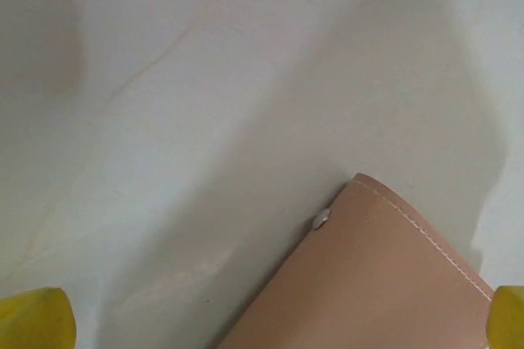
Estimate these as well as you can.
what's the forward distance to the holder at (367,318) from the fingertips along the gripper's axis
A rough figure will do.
0.02 m
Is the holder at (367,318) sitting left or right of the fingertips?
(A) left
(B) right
(B) right
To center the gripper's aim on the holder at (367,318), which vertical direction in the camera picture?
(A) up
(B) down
(B) down
